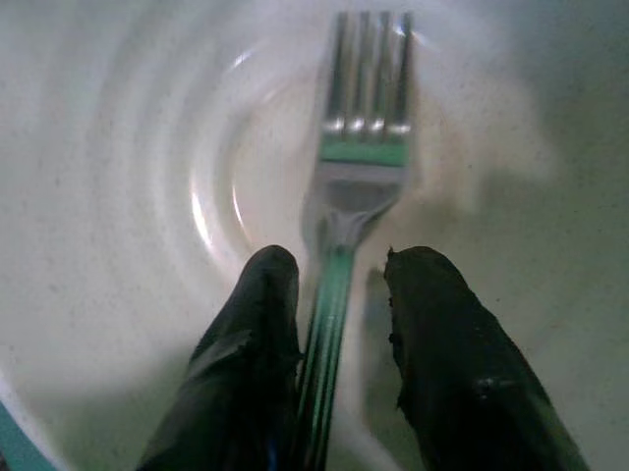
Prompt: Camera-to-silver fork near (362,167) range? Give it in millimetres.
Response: 116 millimeters

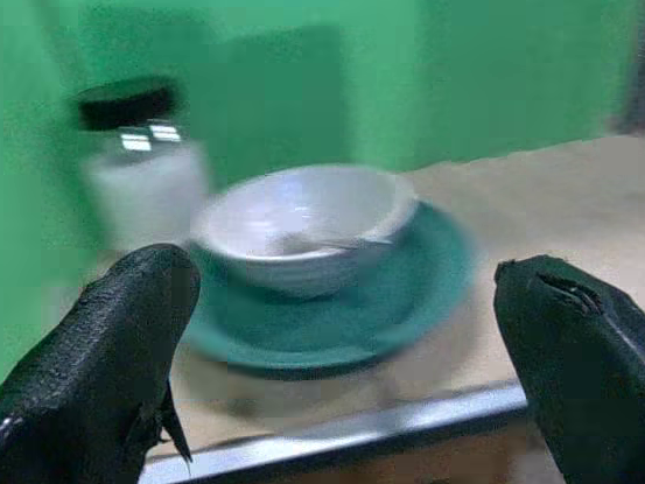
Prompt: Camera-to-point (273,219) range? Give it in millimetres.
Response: 393 millimeters

